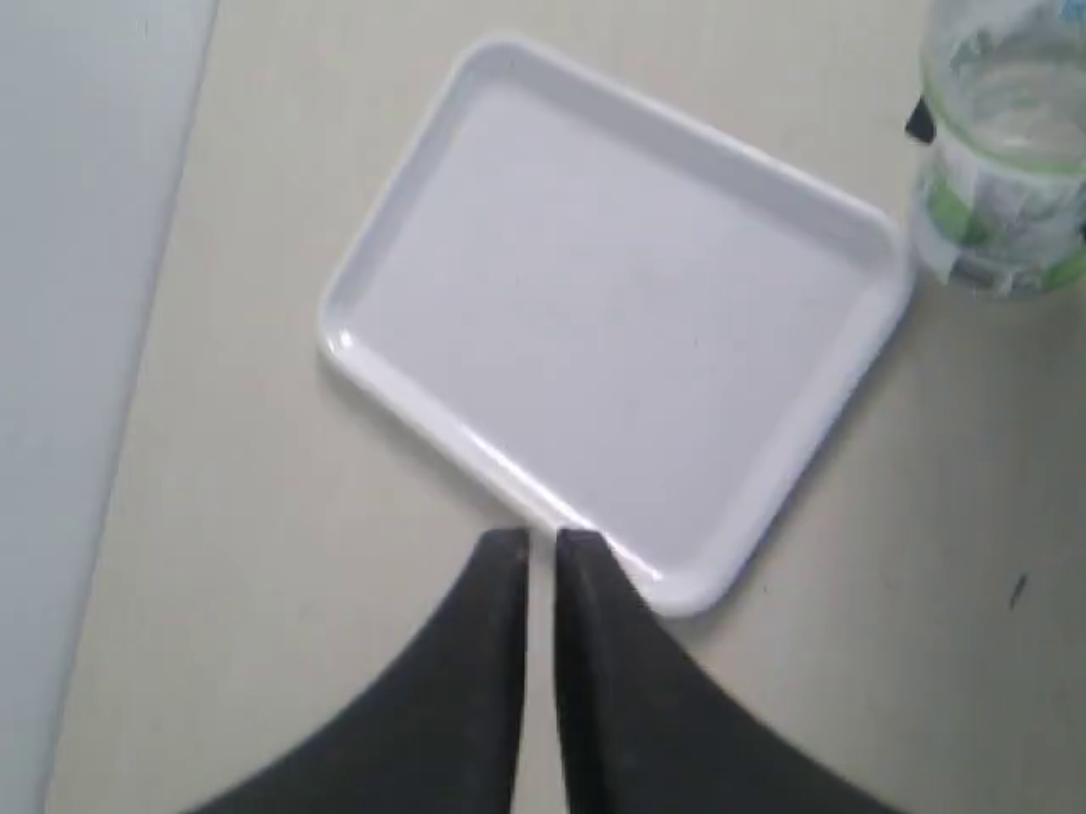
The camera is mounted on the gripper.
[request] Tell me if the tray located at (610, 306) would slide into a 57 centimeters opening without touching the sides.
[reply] yes
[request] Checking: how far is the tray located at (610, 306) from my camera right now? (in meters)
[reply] 0.404 meters
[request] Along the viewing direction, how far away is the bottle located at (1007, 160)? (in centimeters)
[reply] 23.5 centimeters
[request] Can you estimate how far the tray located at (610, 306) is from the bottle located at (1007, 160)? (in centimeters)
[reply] 19.6 centimeters
